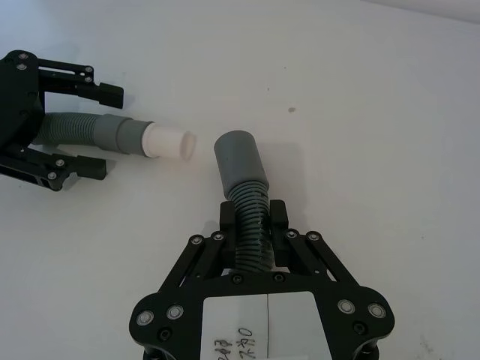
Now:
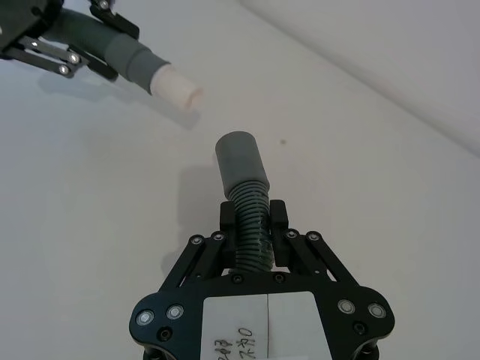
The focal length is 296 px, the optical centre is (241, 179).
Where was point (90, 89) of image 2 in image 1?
hidden
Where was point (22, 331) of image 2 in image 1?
out of view
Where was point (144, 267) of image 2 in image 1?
hidden
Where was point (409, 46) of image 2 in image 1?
out of view
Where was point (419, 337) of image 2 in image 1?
out of view
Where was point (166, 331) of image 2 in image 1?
on the gripper
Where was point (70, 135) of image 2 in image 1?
hidden
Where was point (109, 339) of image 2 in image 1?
out of view
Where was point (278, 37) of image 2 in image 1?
out of view
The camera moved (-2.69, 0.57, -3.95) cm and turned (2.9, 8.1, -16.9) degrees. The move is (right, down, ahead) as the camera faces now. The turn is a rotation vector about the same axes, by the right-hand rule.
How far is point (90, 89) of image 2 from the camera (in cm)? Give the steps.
Same point in image 1: hidden, so can't triangulate
Depth by eye: about 26.9 cm
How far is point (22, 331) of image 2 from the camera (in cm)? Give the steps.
Same point in image 1: out of view, so can't triangulate
Depth by eye: about 17.4 cm
